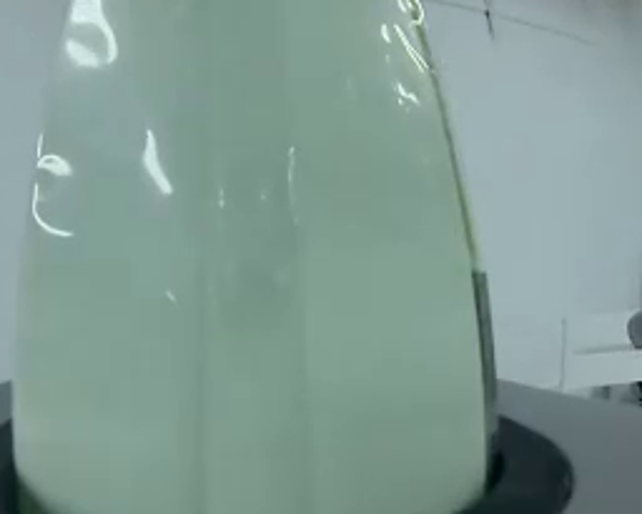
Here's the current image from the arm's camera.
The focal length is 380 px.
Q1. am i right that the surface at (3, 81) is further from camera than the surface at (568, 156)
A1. no

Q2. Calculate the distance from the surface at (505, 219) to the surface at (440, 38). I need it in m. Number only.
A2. 0.84

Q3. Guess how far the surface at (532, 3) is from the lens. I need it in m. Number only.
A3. 1.72

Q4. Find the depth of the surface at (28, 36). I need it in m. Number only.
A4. 1.00

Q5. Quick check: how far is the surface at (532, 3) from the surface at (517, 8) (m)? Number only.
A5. 0.16

